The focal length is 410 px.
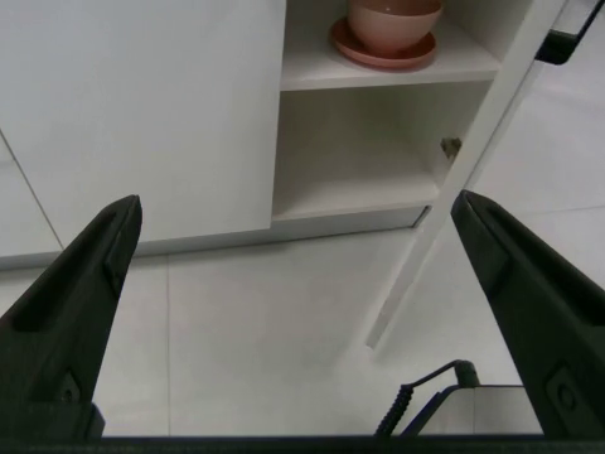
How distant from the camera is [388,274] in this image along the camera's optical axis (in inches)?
35.54

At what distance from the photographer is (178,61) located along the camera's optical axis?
1.755 ft

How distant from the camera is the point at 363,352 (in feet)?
2.560

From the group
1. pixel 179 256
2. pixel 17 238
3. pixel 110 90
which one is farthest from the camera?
pixel 179 256

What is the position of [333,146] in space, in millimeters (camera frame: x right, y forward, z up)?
(70, 970, 183)

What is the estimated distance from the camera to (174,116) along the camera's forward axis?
23.24 inches

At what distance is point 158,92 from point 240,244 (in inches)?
16.35

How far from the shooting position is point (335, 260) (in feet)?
2.998

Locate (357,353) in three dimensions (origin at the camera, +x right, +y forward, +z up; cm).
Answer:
(10.1, 77.7, -23.6)

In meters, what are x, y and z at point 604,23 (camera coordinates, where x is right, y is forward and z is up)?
(1.309, 1.920, 0.887)

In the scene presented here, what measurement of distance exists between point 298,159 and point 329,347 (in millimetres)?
407

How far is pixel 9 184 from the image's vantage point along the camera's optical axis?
1.988 ft

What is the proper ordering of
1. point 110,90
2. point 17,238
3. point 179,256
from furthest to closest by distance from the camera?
point 179,256 > point 17,238 > point 110,90

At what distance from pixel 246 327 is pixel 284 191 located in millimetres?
285

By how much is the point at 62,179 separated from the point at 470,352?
0.776 metres

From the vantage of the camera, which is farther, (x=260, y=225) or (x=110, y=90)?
(x=260, y=225)

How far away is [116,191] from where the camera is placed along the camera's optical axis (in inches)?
25.87

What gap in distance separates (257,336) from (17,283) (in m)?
0.496

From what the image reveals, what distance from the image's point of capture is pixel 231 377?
71.9 centimetres

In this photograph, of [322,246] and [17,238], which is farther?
[322,246]

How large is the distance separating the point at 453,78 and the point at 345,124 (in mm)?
365

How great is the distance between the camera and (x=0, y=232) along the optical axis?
67.0 cm

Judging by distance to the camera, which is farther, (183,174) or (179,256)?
(179,256)
